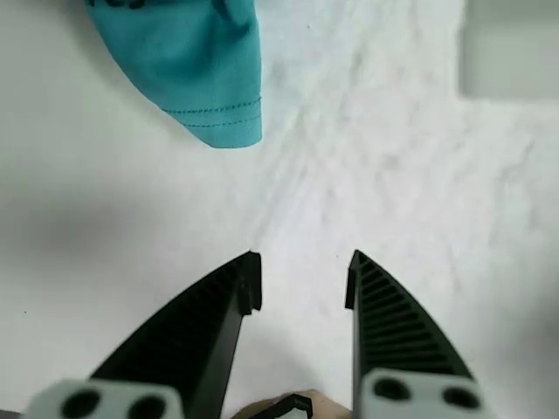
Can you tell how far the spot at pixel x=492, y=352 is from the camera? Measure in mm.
around 254 millimeters

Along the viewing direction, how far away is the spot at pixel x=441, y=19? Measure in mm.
around 175 millimeters

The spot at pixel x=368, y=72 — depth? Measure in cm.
around 18.4 centimeters

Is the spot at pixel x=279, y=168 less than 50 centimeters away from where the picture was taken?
yes

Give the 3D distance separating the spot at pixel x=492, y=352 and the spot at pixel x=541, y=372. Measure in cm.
around 4.1 centimeters

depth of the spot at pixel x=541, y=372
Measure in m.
around 0.261 meters

